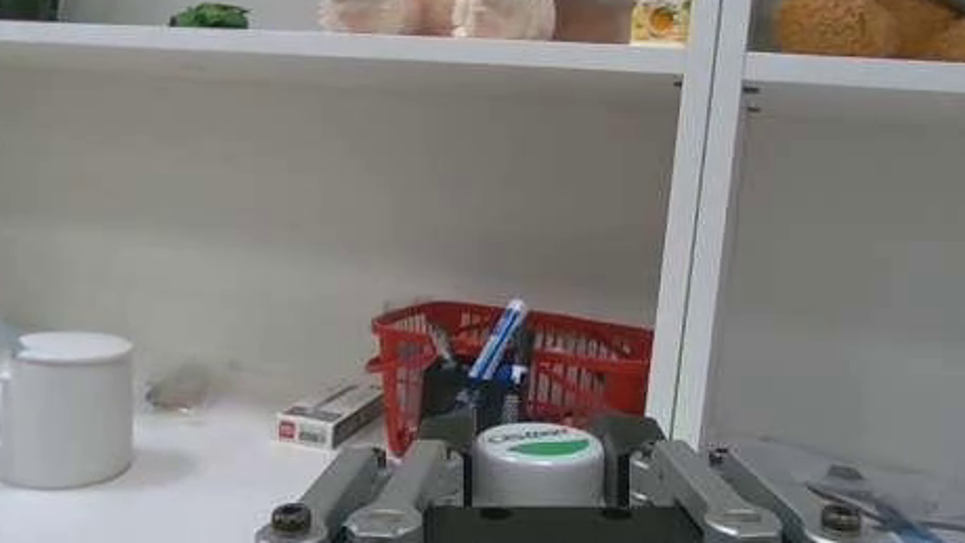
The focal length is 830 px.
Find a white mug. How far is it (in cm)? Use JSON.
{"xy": [66, 420], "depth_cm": 57.6}
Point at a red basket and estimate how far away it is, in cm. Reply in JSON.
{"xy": [592, 365], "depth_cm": 62.9}
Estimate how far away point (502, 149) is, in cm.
82.9
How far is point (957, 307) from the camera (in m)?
0.712
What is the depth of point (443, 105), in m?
0.845
